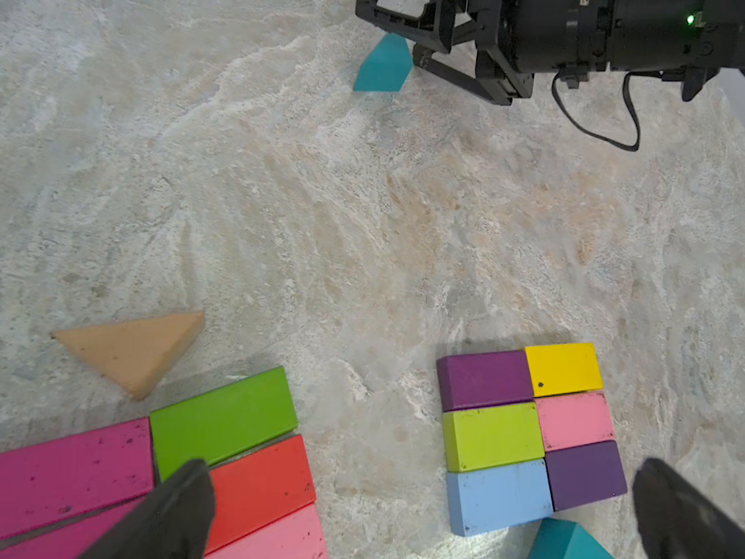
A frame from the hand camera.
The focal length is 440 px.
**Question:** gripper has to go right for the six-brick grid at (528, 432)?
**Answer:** Yes.

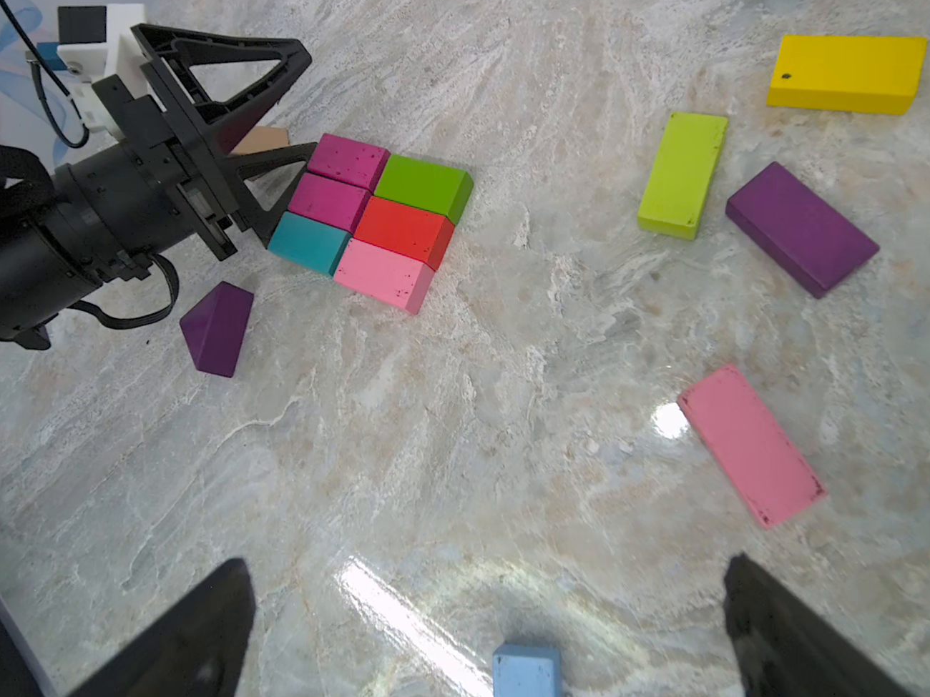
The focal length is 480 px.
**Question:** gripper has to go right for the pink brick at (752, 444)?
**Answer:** Yes.

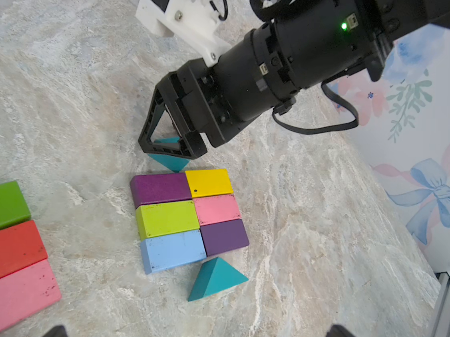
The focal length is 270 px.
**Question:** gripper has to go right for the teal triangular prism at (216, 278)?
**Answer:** Yes.

